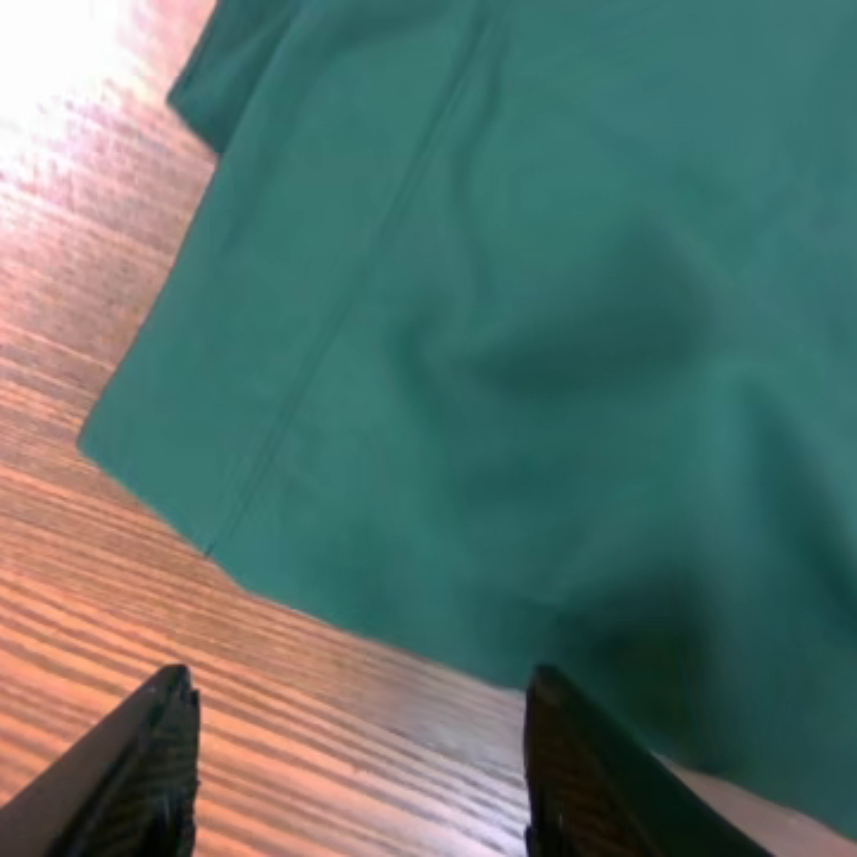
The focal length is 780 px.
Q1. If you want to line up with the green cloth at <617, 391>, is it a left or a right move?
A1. Should be right.

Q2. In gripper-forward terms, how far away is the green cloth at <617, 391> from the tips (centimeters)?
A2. 12.2 cm more.

